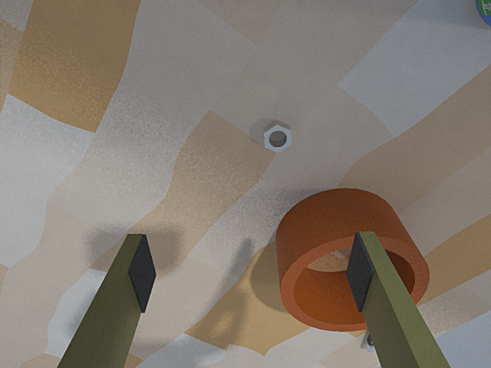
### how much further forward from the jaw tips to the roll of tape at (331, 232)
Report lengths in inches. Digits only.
2

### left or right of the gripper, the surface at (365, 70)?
right

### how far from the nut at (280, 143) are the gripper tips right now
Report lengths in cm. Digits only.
10

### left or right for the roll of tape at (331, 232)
right

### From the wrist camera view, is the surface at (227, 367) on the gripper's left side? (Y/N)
Y

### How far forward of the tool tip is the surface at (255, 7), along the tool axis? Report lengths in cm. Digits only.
10

